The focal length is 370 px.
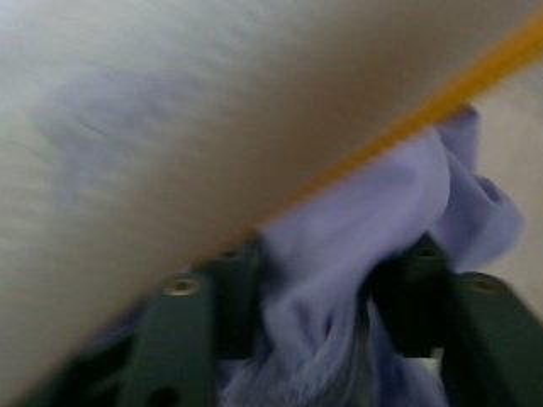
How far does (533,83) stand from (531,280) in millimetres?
121

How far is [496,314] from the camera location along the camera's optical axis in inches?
2.39

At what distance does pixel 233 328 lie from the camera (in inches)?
3.00

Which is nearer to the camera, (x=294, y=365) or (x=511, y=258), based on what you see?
(x=294, y=365)

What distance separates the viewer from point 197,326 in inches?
2.41

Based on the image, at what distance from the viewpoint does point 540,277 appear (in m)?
0.151

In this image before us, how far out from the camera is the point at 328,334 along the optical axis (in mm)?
80

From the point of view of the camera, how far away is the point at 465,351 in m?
0.061

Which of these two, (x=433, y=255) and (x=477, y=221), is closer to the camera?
(x=433, y=255)

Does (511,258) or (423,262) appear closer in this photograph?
(423,262)

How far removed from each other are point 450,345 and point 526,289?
0.110 m

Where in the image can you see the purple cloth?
(358,211)

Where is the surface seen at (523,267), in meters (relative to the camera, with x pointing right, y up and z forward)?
(0.107, -0.027, 0.153)

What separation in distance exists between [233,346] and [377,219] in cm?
4.1

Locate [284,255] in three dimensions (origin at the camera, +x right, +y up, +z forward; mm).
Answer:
(3, -12, 82)

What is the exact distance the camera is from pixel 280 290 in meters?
0.082

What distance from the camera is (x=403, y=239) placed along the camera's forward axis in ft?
0.264

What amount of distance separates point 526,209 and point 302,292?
0.457 ft
